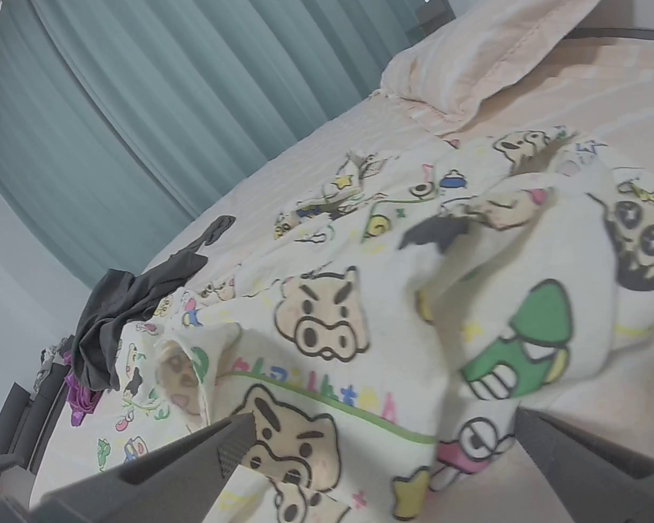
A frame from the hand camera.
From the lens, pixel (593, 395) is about two inches away.
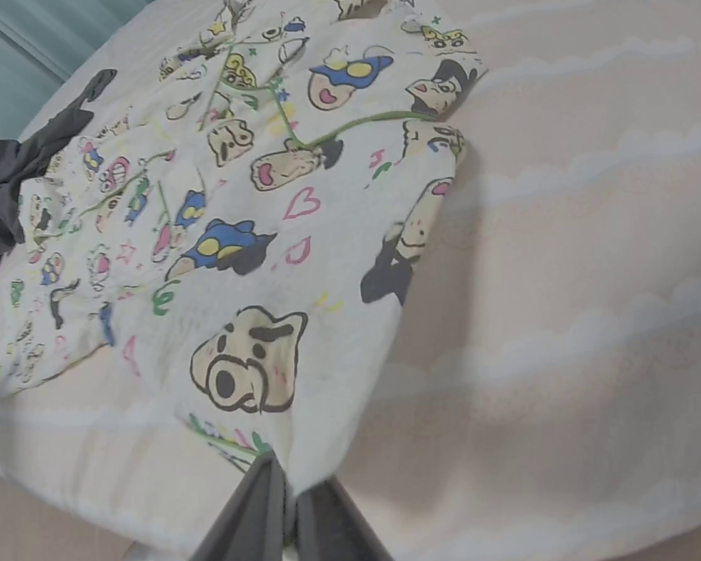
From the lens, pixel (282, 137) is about eight inches away.
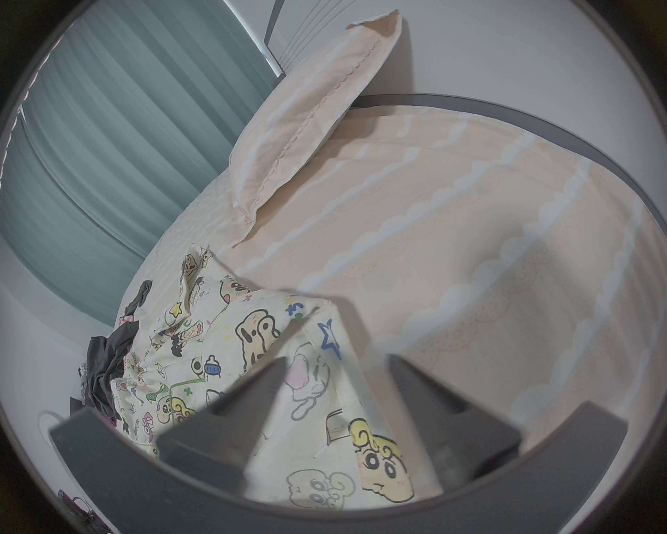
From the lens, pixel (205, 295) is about seven inches away.
